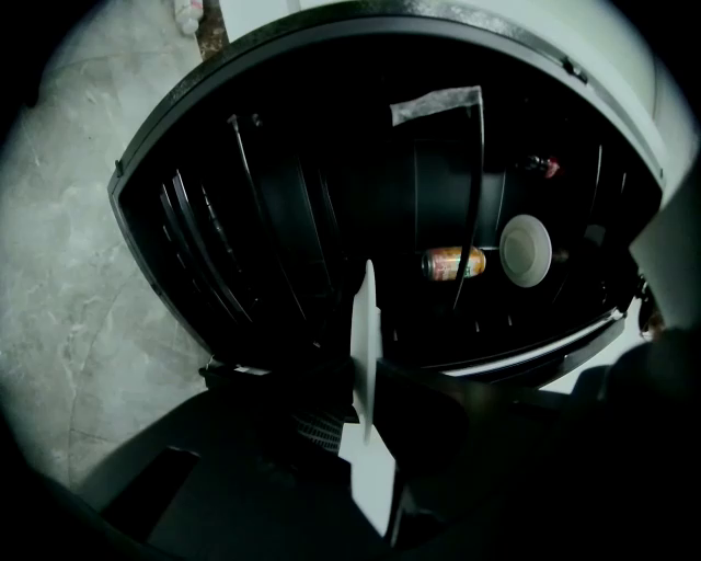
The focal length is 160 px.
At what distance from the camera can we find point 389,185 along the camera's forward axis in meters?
0.313

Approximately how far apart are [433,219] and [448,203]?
49 mm

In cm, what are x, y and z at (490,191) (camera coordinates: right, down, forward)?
(29.9, -19.7, 27.6)

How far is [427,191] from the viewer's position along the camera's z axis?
303mm

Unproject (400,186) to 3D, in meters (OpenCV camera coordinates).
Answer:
(0.096, -0.194, 0.308)

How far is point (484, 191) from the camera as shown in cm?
28.0

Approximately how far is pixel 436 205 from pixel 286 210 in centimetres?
30.2

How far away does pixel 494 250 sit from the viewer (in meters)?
0.350

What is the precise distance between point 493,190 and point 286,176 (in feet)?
1.364

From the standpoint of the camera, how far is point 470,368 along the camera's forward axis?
0.666 ft

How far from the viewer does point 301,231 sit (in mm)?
280

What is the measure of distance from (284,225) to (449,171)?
0.338 meters

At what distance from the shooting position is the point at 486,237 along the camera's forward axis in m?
0.334

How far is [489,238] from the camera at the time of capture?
1.097ft
